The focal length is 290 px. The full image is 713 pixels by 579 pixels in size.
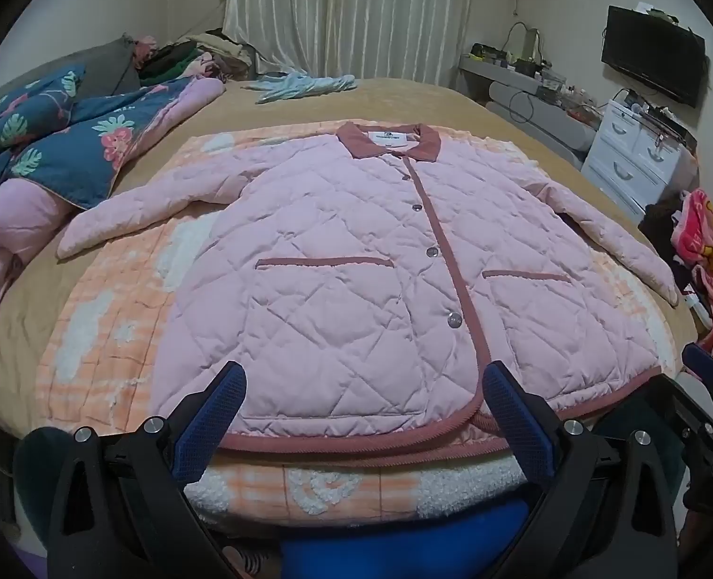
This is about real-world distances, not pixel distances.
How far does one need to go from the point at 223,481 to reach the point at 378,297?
0.224m

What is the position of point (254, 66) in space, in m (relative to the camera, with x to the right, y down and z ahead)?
(-0.940, -2.021, 1.942)

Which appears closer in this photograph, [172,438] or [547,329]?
[172,438]

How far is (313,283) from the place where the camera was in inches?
10.92

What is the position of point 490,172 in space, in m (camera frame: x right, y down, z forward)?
(0.274, -0.239, 0.514)

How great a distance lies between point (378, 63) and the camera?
7.081ft

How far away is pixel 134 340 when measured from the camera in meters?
0.246

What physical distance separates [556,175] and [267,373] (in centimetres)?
86.0

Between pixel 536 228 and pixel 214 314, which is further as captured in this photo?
pixel 536 228

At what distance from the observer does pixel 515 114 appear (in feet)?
5.310

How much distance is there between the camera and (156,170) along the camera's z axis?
0.559m

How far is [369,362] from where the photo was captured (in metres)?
0.227

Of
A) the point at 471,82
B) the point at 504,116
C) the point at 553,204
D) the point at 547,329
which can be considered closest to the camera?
the point at 547,329

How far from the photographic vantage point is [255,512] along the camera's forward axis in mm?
185

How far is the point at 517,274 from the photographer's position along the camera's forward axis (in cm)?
31.3

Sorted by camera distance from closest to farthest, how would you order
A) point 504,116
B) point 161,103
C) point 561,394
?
point 561,394 → point 161,103 → point 504,116

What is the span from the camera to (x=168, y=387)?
190 mm

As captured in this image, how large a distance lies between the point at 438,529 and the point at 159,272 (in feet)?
1.488

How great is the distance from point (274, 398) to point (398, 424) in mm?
97

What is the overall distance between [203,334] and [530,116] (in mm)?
2208

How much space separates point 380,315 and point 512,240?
0.243m

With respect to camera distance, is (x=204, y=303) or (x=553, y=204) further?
(x=553, y=204)

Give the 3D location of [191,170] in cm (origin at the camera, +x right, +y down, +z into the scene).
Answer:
(-33.1, -23.5, 47.5)
